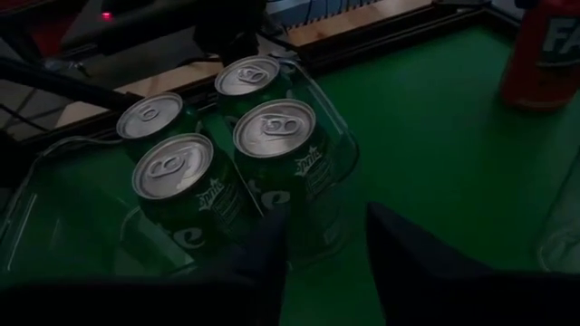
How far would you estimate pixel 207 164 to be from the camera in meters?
0.179

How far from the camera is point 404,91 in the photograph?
381 mm

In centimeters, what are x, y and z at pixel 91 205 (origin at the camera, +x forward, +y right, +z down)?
(36.7, -25.1, 5.1)

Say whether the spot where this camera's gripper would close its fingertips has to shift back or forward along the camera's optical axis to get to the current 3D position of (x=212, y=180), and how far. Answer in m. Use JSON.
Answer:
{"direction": "forward", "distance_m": 0.069}

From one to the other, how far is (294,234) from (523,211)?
0.196 m

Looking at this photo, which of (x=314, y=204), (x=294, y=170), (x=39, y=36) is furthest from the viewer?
(x=39, y=36)

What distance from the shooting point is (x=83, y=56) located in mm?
650

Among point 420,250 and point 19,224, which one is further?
point 19,224

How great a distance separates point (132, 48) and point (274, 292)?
78.0 cm

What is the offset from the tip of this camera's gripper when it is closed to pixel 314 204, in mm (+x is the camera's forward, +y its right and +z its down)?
(87, 4, 8)

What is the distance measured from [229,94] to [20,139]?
1.338 feet

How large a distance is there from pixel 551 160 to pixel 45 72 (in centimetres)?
56.5

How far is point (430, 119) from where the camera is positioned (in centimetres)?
33.9

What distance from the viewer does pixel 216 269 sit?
0.060 metres

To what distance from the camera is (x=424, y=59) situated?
1.366ft

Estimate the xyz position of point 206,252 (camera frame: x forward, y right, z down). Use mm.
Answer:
(202, -59, 61)

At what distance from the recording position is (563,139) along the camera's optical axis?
0.282 m

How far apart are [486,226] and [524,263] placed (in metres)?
0.035

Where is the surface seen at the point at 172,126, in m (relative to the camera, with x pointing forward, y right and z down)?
(0.219, -0.089, -0.028)

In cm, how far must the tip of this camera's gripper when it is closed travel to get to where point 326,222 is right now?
11.5

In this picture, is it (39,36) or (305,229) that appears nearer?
(305,229)

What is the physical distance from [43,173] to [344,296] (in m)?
0.468

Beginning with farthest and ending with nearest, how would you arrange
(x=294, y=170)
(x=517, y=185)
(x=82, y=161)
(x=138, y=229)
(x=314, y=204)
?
(x=82, y=161) → (x=138, y=229) → (x=517, y=185) → (x=314, y=204) → (x=294, y=170)

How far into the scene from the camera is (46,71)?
1.194ft

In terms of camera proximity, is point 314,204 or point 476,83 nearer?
point 314,204

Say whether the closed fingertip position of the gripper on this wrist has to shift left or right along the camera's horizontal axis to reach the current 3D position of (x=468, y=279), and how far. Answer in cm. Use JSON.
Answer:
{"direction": "right", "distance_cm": 2.2}

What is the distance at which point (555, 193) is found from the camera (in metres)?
0.251
